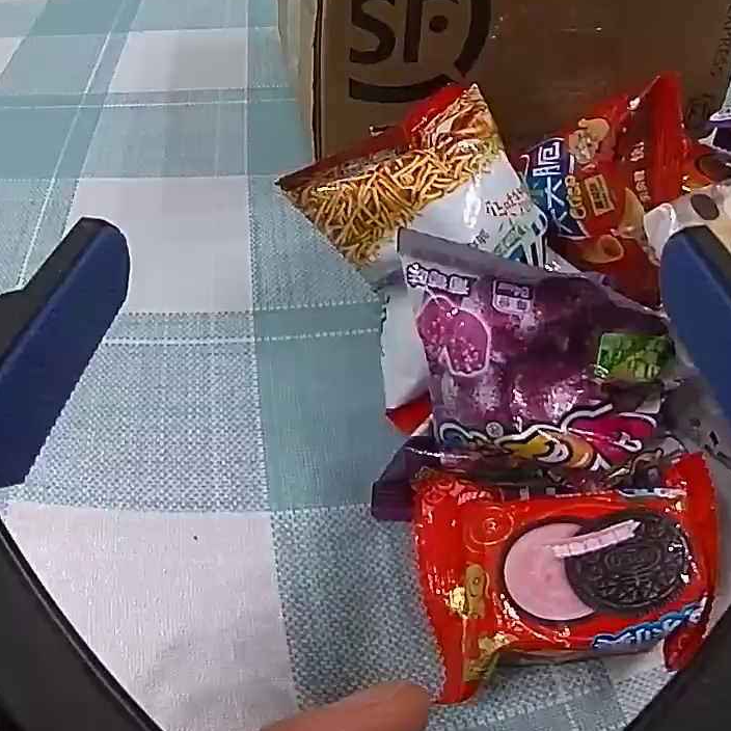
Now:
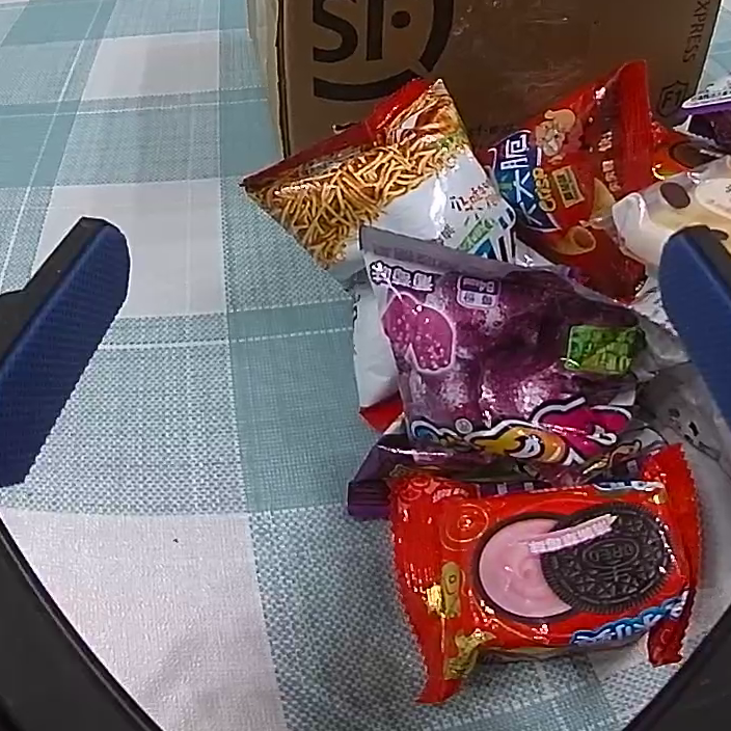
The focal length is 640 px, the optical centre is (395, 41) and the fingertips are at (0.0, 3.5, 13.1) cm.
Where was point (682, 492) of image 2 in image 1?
[702, 500]
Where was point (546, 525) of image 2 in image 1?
[570, 529]
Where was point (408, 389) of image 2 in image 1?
[439, 392]
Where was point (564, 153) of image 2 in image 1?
[596, 161]
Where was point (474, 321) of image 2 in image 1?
[508, 325]
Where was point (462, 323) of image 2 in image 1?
[497, 327]
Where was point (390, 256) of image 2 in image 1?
[428, 259]
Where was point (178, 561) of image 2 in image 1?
[196, 558]
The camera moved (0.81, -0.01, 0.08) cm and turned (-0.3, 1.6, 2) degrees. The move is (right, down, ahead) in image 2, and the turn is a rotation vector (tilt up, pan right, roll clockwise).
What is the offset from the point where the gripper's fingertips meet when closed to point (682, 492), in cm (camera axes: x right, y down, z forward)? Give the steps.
Match in image 1: (702, 500)
Lens distortion: too large to triangulate
Depth ≈ 14.2 cm
Right of the camera ≈ 8.7 cm
Down from the camera ≈ 13.6 cm
Offset = (right, down, depth) - fingertips = (8.7, 13.6, 14.2) - (0.0, 3.5, 13.1) = (8.7, 10.1, 1.1) cm
Between the fingers? no
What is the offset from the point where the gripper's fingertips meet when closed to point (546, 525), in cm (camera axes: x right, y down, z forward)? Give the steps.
Match in image 1: (570, 529)
Lens distortion: too large to triangulate
Depth ≈ 13.7 cm
Right of the camera ≈ 4.2 cm
Down from the camera ≈ 13.5 cm
Offset = (right, down, depth) - fingertips = (4.2, 13.5, 13.7) - (0.0, 3.5, 13.1) = (4.2, 10.0, 0.6) cm
Between the fingers? no
